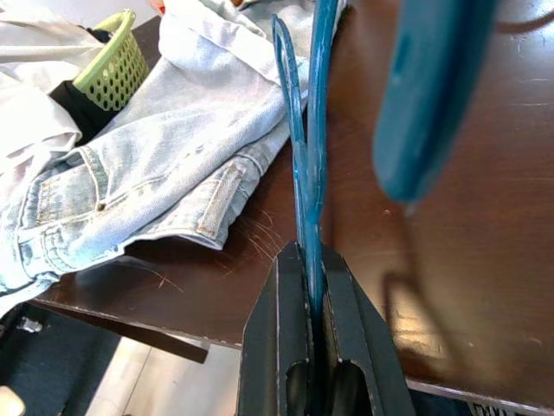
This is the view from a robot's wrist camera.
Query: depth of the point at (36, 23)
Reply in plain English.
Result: The z-distance from the camera to the point at (36, 23) is 39.4 cm.
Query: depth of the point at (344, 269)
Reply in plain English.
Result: The z-distance from the camera to the point at (344, 269) is 8.6 cm.
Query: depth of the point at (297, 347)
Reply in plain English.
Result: The z-distance from the camera to the point at (297, 347) is 6.7 cm.
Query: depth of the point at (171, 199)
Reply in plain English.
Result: The z-distance from the camera to the point at (171, 199) is 24.6 cm.
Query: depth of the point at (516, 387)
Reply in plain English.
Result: The z-distance from the camera to the point at (516, 387) is 11.9 cm.
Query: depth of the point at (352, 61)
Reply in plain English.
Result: The z-distance from the camera to the point at (352, 61) is 28.6 cm.
